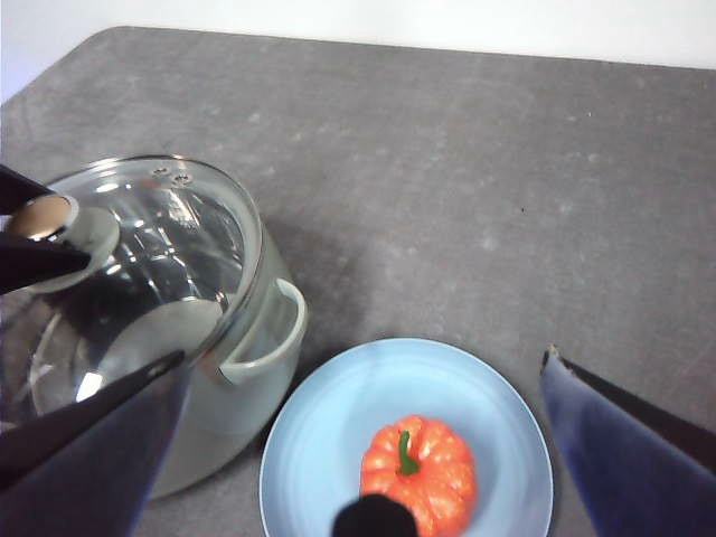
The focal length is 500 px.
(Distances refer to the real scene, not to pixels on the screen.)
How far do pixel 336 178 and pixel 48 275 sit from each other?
341 mm

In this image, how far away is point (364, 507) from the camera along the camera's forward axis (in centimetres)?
22.0

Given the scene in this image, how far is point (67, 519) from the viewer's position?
0.083 meters

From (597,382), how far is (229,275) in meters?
0.373

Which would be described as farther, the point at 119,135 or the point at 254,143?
the point at 119,135

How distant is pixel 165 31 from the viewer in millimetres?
856

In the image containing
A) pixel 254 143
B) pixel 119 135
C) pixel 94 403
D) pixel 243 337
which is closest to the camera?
pixel 94 403

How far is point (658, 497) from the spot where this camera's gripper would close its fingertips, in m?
0.070

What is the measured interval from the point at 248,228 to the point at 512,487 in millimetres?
257

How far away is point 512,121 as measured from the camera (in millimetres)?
594

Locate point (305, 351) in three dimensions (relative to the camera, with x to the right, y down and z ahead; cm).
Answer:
(-5.3, 7.4, 43.9)

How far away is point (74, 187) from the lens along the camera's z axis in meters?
0.388

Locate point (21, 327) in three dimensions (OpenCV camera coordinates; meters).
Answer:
(-0.262, 0.046, 0.384)

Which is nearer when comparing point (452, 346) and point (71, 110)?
point (452, 346)

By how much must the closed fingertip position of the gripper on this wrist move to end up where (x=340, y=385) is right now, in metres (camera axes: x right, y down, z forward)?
(-0.021, 0.069, 0.272)

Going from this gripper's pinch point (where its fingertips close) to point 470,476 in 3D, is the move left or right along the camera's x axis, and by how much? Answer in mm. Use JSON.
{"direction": "right", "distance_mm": 64}

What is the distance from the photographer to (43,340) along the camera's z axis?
15.56 inches

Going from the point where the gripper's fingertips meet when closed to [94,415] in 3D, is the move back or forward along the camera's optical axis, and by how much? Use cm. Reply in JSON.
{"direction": "back", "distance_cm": 4.2}

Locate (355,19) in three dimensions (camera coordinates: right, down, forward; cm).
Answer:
(-1.7, -35.9, 73.5)

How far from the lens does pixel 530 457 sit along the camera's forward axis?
354 millimetres

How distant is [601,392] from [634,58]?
0.666 metres

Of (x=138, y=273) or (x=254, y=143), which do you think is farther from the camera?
(x=254, y=143)

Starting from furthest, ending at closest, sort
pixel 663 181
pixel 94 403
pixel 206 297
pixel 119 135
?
pixel 119 135
pixel 663 181
pixel 206 297
pixel 94 403

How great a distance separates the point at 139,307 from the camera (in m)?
0.454

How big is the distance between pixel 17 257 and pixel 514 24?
2.056 ft

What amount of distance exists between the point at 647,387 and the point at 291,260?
328mm

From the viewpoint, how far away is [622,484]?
0.321ft
